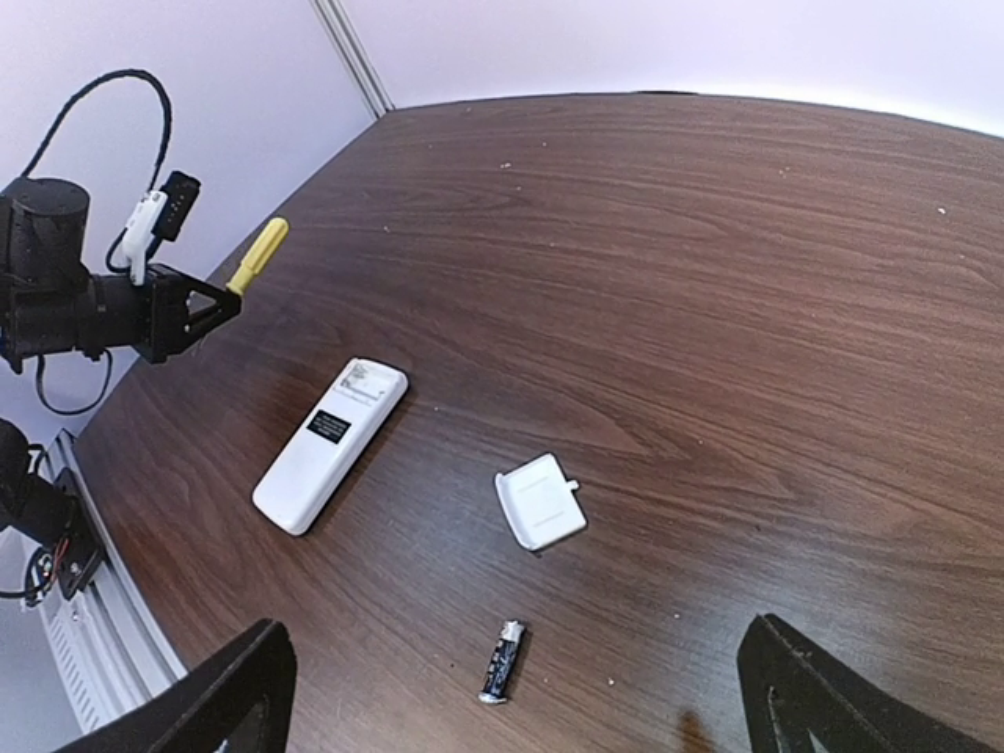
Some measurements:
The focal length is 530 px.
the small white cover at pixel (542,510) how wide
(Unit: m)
0.041 meters wide.
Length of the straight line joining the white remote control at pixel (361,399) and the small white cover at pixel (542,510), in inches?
Roughly 5.9 inches.
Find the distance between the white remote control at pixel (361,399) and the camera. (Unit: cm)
Somewhere near 35.2 centimeters.
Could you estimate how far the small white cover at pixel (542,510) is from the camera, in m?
I'd estimate 0.274 meters.
